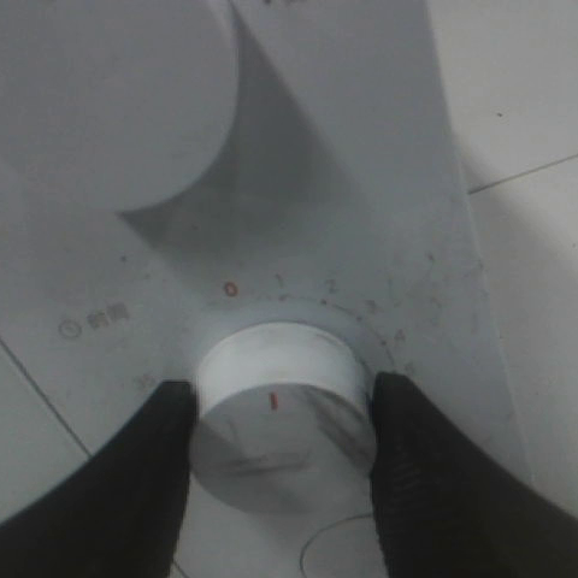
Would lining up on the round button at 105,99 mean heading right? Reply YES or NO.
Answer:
NO
